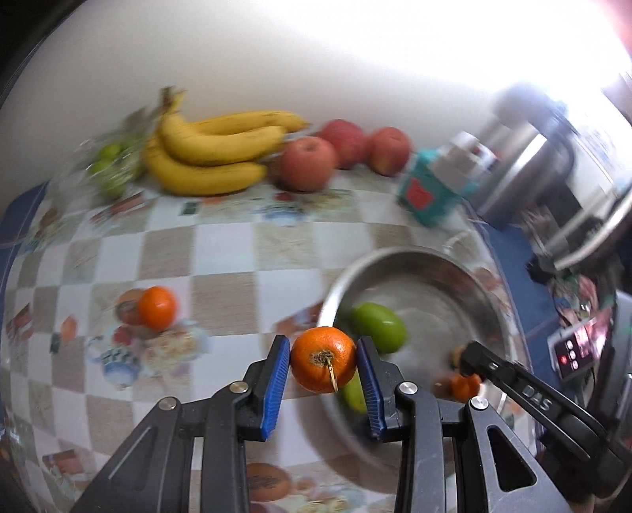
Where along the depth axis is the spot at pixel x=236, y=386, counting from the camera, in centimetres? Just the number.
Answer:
7.8
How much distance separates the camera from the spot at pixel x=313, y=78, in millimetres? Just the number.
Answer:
277
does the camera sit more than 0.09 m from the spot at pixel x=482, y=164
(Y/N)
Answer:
Y.
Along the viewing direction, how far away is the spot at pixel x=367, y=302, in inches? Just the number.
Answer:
8.7
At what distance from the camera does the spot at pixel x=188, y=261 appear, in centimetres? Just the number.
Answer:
22.5
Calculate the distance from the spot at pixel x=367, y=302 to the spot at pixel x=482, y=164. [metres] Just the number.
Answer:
0.225
